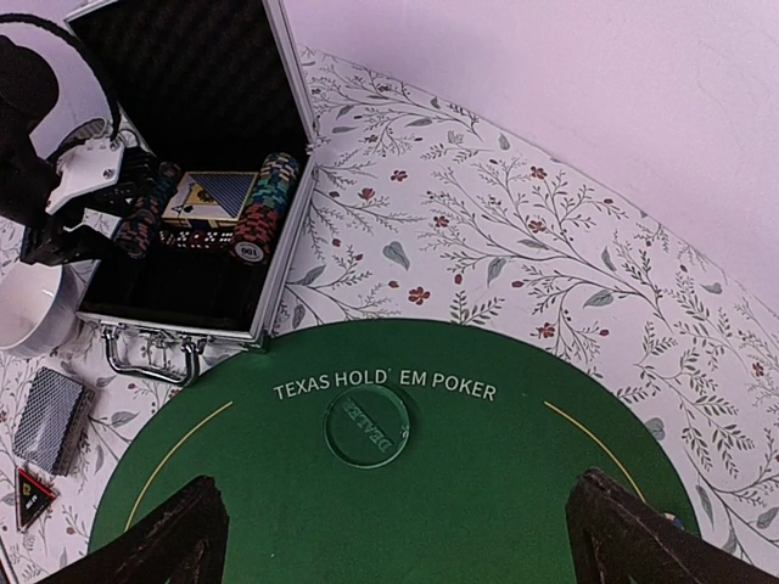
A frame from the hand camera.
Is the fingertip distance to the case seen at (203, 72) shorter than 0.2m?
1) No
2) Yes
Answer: 1
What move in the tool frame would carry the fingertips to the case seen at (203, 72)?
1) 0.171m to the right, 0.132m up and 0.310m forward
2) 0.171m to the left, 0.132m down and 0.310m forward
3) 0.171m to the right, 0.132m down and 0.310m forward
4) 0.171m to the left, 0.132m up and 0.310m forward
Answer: 4
